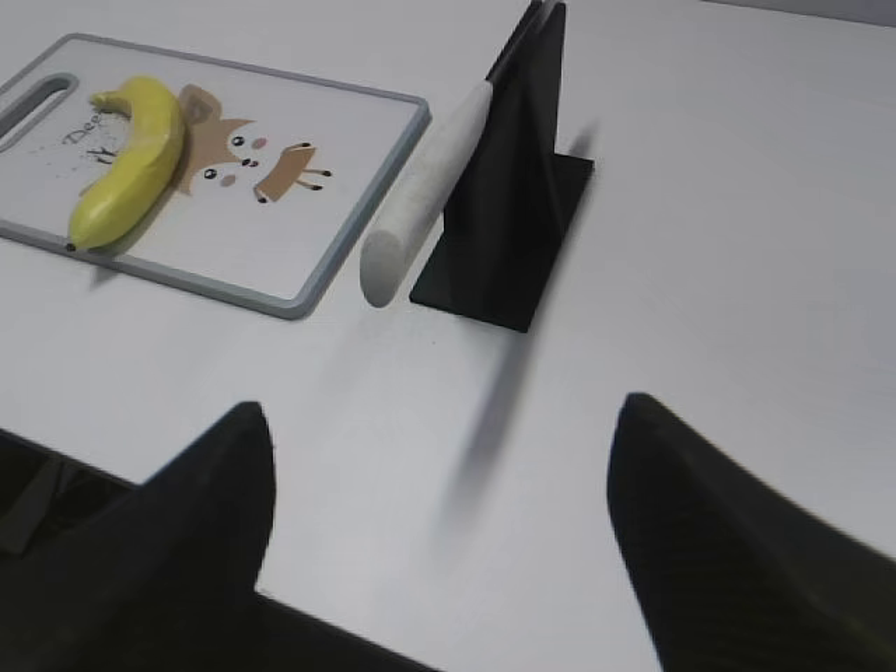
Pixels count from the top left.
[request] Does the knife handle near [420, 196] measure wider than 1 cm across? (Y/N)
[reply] Y
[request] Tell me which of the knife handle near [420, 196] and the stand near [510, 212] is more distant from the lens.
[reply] The stand
